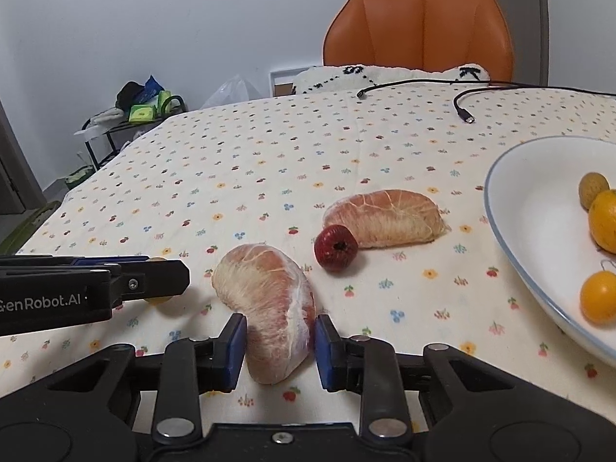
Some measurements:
* **the peeled pomelo segment seen at <257, 280> camera distance:** 16 cm.
